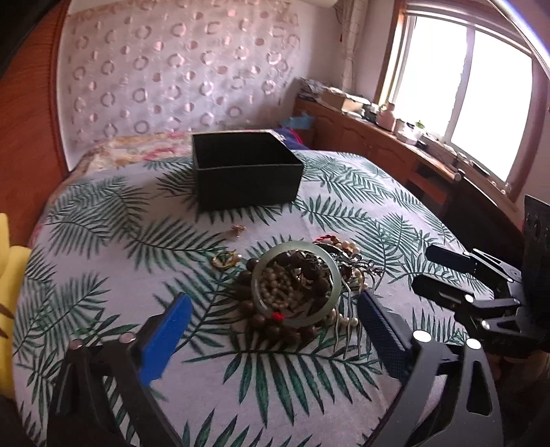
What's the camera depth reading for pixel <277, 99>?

1.88 meters

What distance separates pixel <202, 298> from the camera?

0.16 meters

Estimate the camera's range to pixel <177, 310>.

0.09 meters

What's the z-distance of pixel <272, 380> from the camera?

0.12 meters

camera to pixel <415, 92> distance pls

1.24 meters

